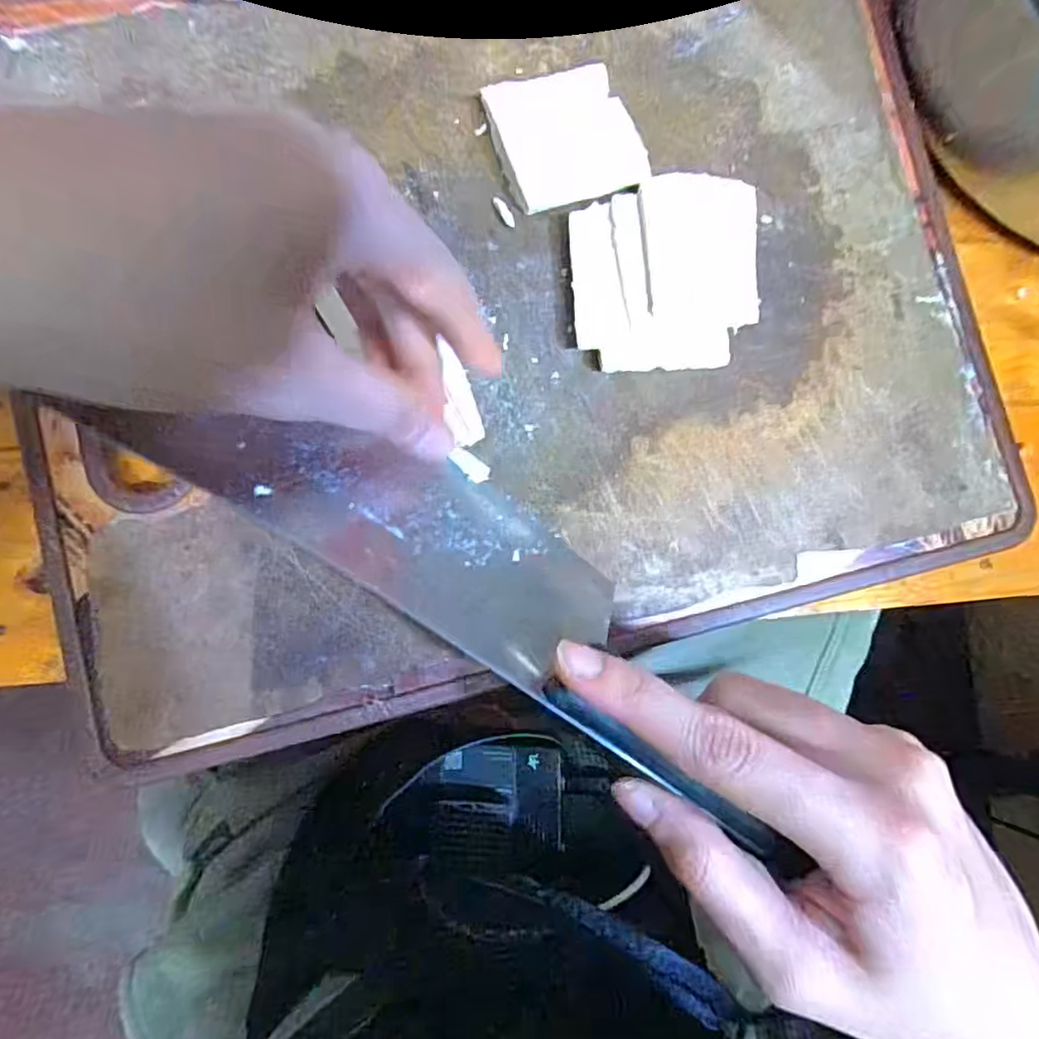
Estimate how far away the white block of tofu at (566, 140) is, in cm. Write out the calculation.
Edges: (498, 159), (632, 120)
True span ≈ 5.6 cm
Span in pixels = √((632 - 498)² + (159 - 120)²) = 140 px
Focal length ≈ 640 px
Distance from the camera = focal length × true span / span in pixels = 640 × 5.6 / 140 = 25.6 cm
